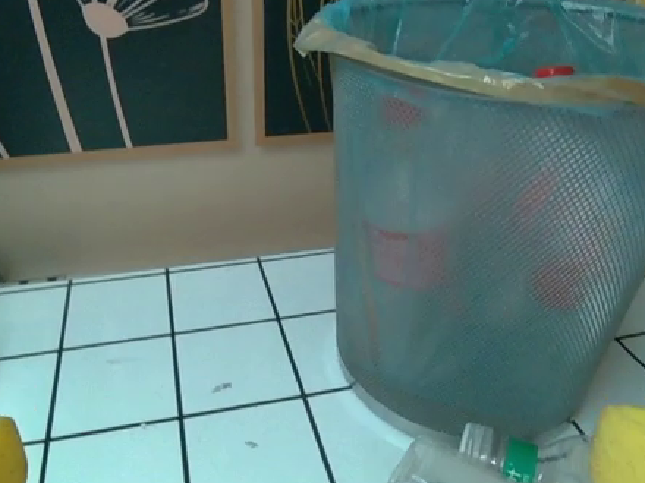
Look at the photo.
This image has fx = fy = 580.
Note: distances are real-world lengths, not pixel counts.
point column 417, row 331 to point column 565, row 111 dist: 7 inches
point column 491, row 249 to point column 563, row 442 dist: 7 inches
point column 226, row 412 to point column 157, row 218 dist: 11 inches
